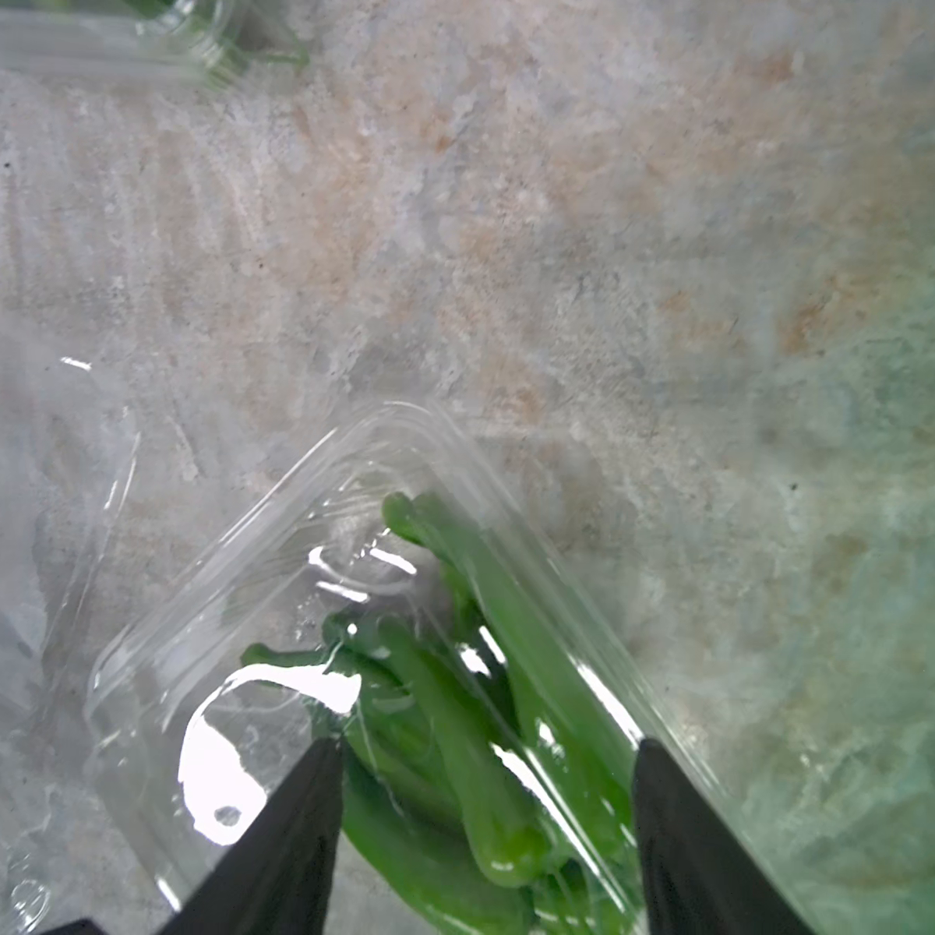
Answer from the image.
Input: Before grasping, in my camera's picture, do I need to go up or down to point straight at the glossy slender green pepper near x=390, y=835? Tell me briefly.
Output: Shift down, then it points at the glossy slender green pepper near x=390, y=835.
